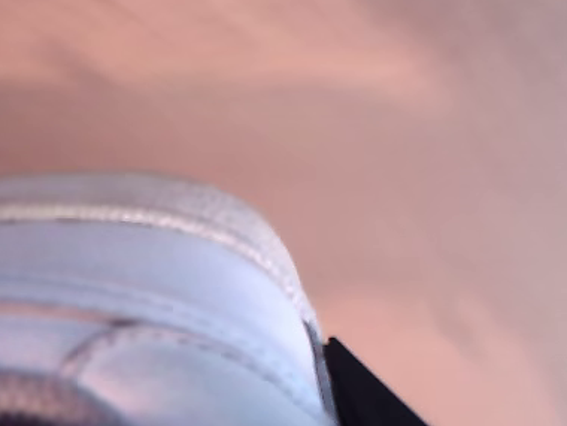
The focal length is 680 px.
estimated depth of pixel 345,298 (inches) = 11.6
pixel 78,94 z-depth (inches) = 11.1
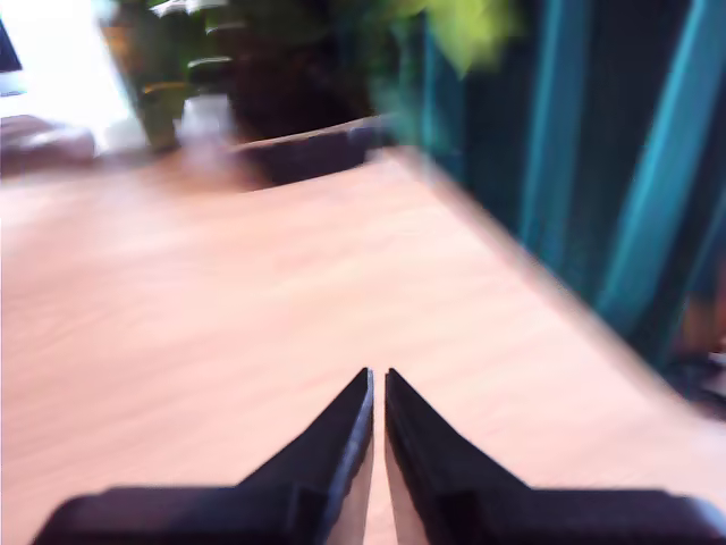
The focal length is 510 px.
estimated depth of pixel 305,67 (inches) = 17.8
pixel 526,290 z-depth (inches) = 12.4
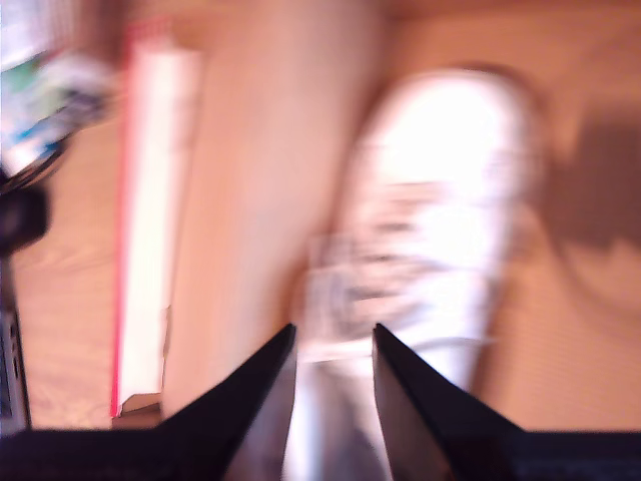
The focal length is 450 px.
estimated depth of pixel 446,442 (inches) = 2.9
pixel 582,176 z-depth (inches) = 9.4
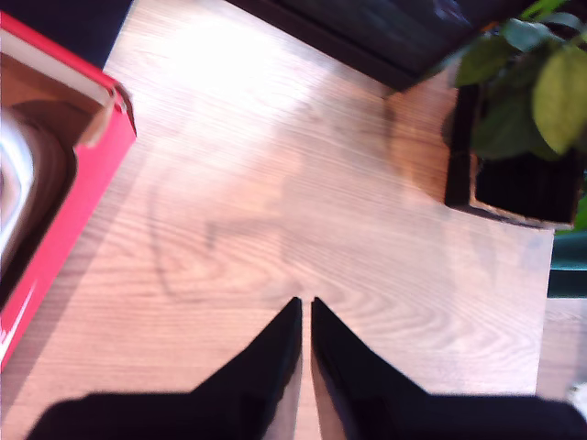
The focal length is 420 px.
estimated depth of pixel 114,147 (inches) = 9.8
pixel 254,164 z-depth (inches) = 13.3
